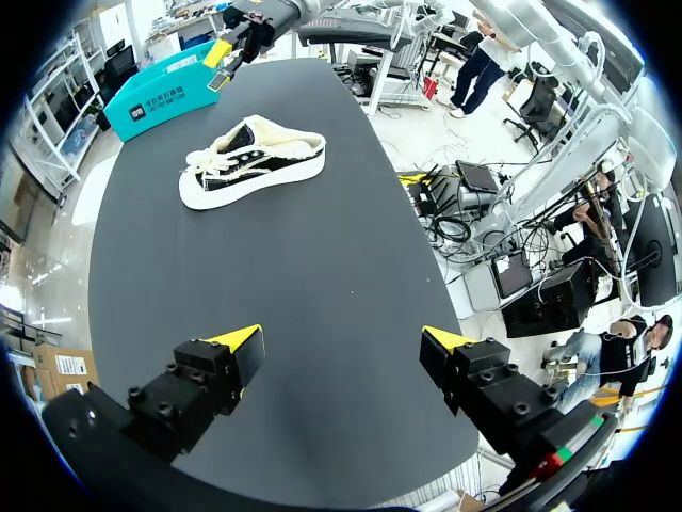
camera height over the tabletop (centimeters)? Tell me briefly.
The lens's height over the tabletop is 30.9 cm.
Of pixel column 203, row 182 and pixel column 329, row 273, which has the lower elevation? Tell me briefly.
The one that's lower is pixel column 329, row 273.
